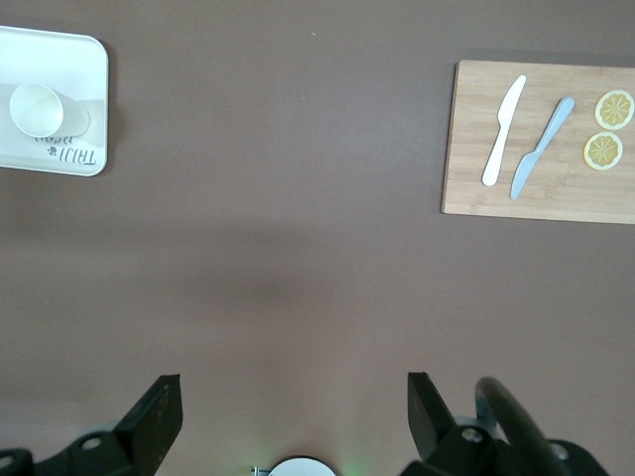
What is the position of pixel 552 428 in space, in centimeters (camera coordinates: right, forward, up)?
(42.5, 69.6, -34.7)

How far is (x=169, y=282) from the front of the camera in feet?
2.212

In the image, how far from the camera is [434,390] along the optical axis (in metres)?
0.131

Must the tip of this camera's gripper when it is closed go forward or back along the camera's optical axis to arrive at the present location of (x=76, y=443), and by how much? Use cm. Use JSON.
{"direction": "back", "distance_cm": 6.2}

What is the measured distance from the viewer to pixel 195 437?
0.723 m

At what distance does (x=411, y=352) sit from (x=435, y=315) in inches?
3.11

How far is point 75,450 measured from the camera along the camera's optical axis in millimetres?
101

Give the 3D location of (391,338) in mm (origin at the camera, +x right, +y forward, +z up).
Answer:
(126, 678, -175)

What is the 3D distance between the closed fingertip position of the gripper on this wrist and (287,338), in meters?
0.535

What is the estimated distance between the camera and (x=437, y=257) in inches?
25.62

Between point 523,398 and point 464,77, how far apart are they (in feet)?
1.853

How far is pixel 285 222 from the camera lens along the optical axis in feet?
2.132

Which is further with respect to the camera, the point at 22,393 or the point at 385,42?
the point at 22,393

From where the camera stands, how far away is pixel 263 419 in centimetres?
71.2

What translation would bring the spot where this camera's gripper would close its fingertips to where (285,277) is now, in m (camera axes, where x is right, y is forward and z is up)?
(-0.049, 0.502, -0.005)

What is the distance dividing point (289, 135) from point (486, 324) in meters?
0.469

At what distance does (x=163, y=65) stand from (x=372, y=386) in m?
0.652

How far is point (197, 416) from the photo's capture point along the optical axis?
2.349 ft

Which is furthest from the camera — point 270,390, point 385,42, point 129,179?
point 270,390

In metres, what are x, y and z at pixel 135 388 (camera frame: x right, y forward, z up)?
(-0.344, 0.711, -0.278)

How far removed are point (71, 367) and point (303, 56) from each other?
0.693 m

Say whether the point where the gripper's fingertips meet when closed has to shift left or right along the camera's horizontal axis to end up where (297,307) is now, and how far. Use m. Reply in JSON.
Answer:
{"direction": "left", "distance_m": 0.029}

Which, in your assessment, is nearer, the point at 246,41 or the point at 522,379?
the point at 246,41

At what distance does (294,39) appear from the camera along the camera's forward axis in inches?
23.65

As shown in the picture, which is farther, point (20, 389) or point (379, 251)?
point (20, 389)

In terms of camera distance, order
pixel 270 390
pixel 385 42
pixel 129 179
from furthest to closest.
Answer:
pixel 270 390 > pixel 129 179 > pixel 385 42

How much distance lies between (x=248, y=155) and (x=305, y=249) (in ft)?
0.600
